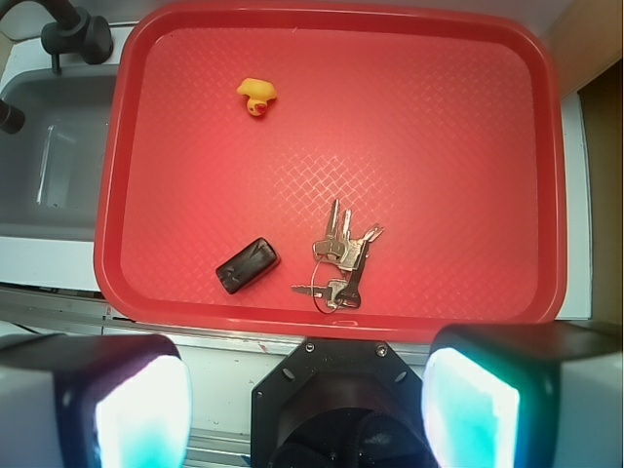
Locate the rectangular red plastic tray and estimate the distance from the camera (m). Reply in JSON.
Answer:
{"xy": [547, 146], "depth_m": 0.277}

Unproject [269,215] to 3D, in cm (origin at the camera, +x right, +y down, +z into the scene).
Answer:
(-2.4, -2.0, 28.6)

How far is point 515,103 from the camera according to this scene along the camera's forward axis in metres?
0.289

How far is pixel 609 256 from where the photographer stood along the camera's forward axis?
0.864 ft

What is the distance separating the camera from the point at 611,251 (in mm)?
262

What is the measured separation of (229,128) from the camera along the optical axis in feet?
0.968

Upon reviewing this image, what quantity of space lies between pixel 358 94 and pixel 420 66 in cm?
6.7

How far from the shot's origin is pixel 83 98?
310mm

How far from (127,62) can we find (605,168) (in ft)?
1.510

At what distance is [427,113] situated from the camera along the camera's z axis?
29.1 cm

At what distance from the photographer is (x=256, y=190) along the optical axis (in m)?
0.288

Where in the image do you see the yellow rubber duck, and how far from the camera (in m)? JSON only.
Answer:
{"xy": [255, 97], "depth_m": 0.277}

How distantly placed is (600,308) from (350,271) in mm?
235

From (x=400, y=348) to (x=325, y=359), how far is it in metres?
0.067

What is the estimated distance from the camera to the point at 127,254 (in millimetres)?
288

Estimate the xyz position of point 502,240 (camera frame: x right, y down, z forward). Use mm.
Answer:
(184, 1, 279)

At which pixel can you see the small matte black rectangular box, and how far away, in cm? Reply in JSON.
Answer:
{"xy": [246, 263], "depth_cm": 24.1}
